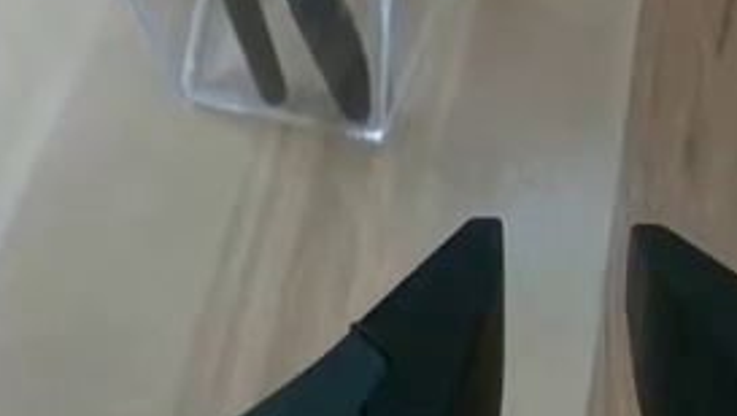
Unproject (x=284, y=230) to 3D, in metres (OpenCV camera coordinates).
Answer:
(-0.018, 0.005, 0.208)

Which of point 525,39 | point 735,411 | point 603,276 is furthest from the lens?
point 525,39

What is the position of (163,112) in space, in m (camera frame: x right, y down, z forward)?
(-0.048, -0.024, 0.219)

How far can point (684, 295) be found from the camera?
82 millimetres

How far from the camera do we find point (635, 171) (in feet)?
0.691

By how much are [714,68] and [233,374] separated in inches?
5.54

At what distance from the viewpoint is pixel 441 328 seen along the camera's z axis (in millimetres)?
76

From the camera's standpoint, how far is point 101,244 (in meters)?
0.208

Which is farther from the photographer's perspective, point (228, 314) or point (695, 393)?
point (228, 314)

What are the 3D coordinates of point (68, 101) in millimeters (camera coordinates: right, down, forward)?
(-71, -26, 221)

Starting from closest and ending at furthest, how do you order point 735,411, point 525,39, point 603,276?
point 735,411 < point 603,276 < point 525,39

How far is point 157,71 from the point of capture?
22.3 centimetres

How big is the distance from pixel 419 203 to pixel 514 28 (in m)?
0.055

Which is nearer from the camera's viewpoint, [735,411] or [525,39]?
[735,411]

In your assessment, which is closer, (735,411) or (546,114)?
(735,411)

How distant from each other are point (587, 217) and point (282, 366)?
0.255ft

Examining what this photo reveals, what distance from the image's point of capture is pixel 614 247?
0.671 ft

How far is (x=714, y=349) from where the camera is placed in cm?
7.4

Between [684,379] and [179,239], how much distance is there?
14.5 cm

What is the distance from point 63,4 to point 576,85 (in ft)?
0.431

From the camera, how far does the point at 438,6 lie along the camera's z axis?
0.227m

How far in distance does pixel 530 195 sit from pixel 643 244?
11.4cm

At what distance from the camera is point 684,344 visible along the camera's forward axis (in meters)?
0.082
